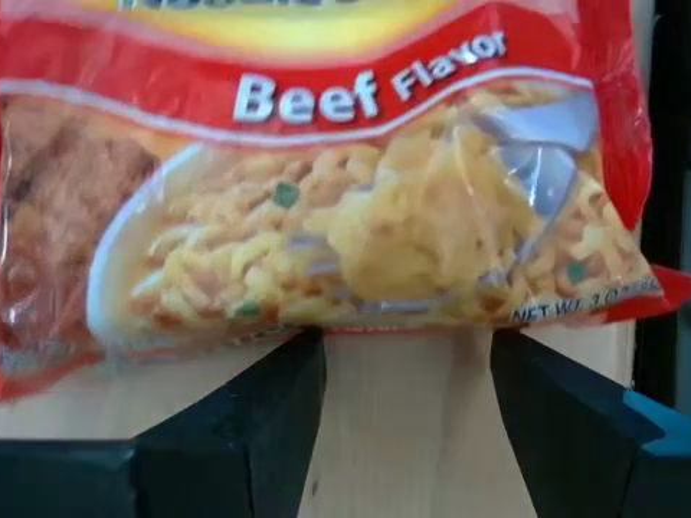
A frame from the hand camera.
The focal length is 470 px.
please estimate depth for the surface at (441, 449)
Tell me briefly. The surface at (441, 449) lies at roughly 102 millimeters from the camera.
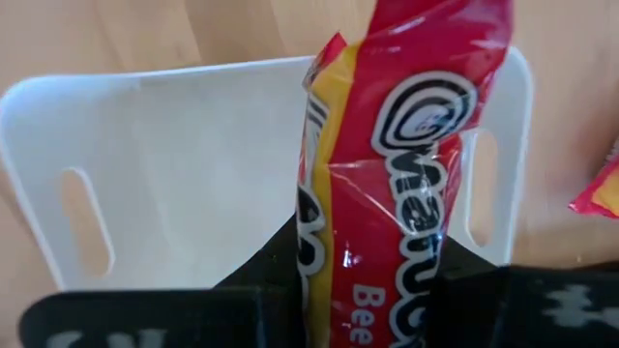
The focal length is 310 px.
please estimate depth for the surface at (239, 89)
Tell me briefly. The surface at (239, 89) lies at roughly 185 millimeters from the camera.
